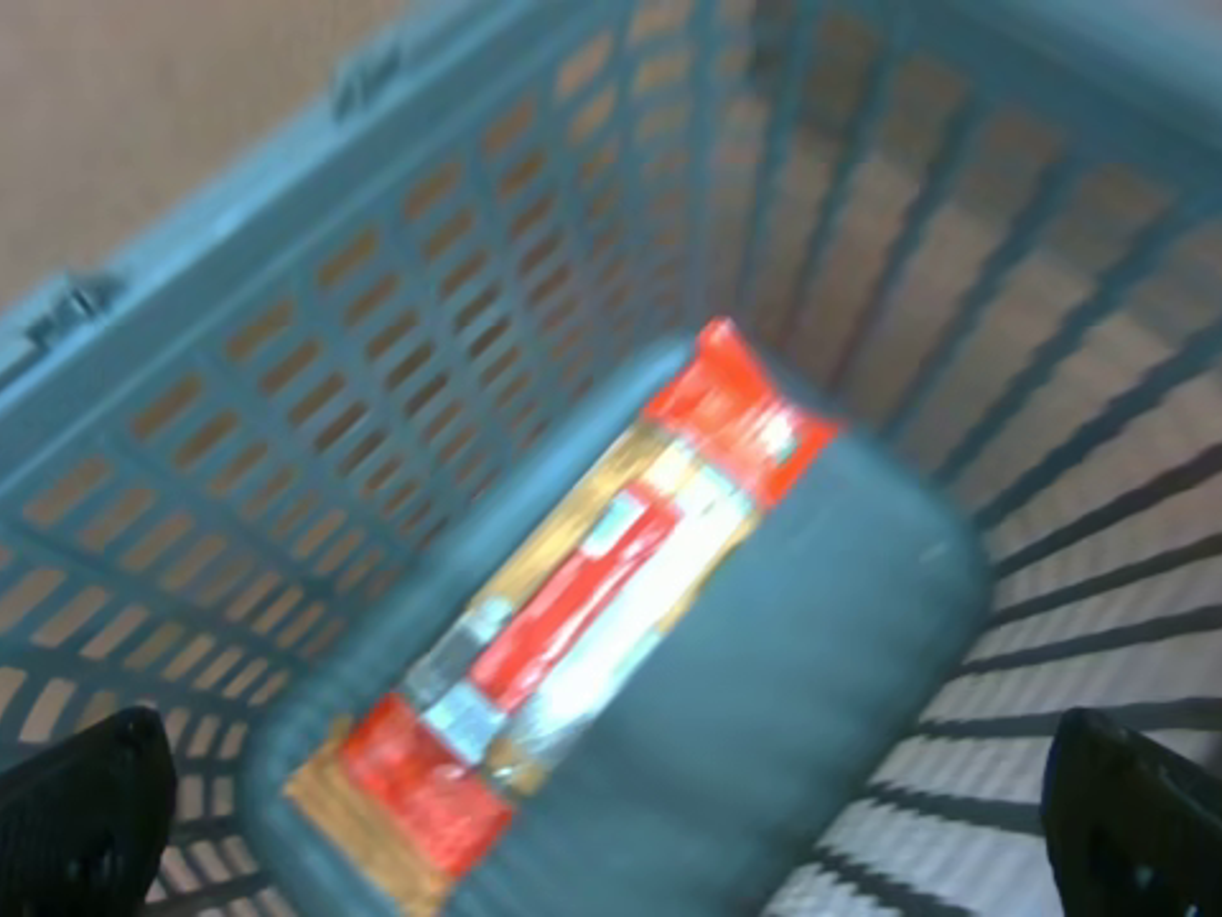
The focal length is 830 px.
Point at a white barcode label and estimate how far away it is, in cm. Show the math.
Location: (467, 717)
Edge pixels: (444, 697), (489, 742)
Span in the image = sqrt((489 - 444)^2 + (742 - 697)^2) = 64 px
Real span ≈ 2.9 cm
Distance = focal length * real span / span in the image = 830 * 2.9 / 64 = 37.6 cm
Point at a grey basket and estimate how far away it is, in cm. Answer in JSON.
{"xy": [1027, 207], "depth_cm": 27.9}
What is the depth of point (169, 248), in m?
0.225
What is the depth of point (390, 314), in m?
0.300
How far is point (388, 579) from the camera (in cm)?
41.5
